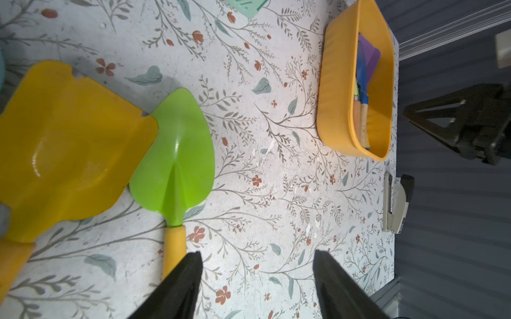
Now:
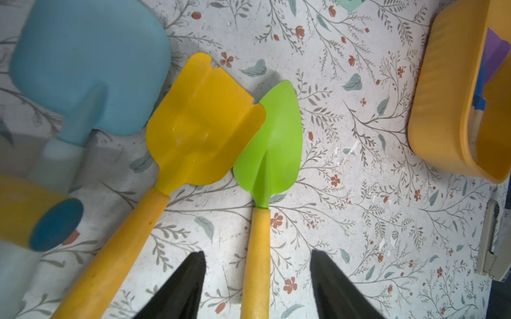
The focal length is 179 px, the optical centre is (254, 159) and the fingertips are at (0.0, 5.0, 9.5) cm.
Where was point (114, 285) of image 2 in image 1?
out of view
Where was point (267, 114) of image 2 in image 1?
[160, 127]
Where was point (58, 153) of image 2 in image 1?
out of view
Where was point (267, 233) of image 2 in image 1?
[182, 252]
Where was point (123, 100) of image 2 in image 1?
out of view
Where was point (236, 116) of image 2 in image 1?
[125, 131]
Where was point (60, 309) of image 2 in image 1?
out of view
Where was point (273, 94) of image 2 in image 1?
[169, 103]
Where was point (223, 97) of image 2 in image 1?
[101, 112]
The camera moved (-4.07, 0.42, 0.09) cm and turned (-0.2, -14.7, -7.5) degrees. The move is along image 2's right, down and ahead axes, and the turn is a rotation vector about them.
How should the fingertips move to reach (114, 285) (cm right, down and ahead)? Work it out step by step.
Same point in image 1: out of view, so can't triangulate
Estimated depth ≈ 11.3 cm
Right of the camera ≈ -8.9 cm
Down from the camera ≈ 7.5 cm
From the fingertips = (right, down, depth) − fingertips = (-8.9, 7.5, 11.3) − (0.0, 5.0, 9.5) = (-8.9, 2.5, 1.8) cm
Between the fingers? no
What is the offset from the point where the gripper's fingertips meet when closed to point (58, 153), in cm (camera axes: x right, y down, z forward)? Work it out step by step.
Same point in image 1: out of view, so can't triangulate
Estimated depth ≈ 10.7 cm
Right of the camera = (x − centre x) × depth ÷ focal length = (58 − 254) × 10.7 ÷ 179 = -11.7 cm
Down from the camera = (y − centre y) × depth ÷ focal length = (153 − 159) × 10.7 ÷ 179 = -0.4 cm
From the fingertips = (right, down, depth) − fingertips = (-11.7, -0.4, 10.7) − (0.0, 5.0, 9.5) = (-11.7, -5.4, 1.2) cm
Between the fingers? no
